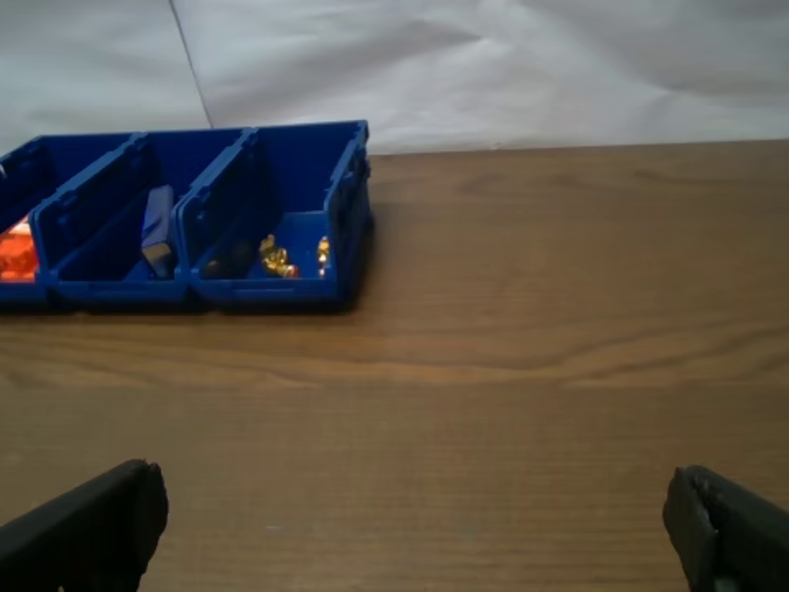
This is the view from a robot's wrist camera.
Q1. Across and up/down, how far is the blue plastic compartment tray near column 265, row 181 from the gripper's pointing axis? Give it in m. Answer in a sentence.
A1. It's 0.14 m to the left and 0.05 m down in the gripper's frame.

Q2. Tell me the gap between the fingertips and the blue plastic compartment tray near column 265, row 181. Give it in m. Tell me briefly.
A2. 0.40 m in a straight line.

